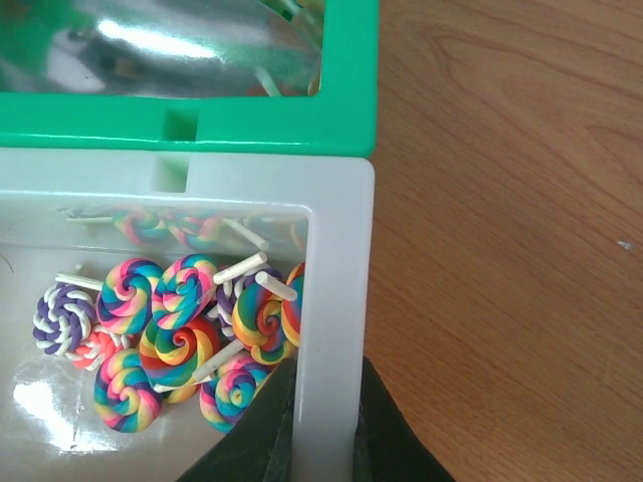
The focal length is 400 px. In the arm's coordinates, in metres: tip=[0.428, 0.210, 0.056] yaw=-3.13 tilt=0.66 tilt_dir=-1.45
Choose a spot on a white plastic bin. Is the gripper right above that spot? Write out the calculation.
White plastic bin: pixel (308, 203)
Going straight down, the gripper lands at: (326, 379)
Error right in the image ~ -0.002 m
Error up in the image ~ 0.036 m
Image right, in the arm's axes = (cos(yaw), sin(yaw)) = (cos(-3.13), sin(-3.13)) = (-1.000, -0.012)
Image up, in the arm's axes = (-sin(yaw), cos(yaw)) = (0.012, -1.000)
Move = error right * image right + error up * image up = -0.002 * (-1.000, -0.012) + 0.036 * (0.012, -1.000) = (0.002, -0.036) m
Goal = tip + move = (0.428, 0.210) + (0.002, -0.036) = (0.430, 0.174) m
Length of the move = sqrt(0.002**2 + (-0.036)**2) = 0.036 m
Lined up (within 0.02 m)? 0.036 >= 0.02, so no
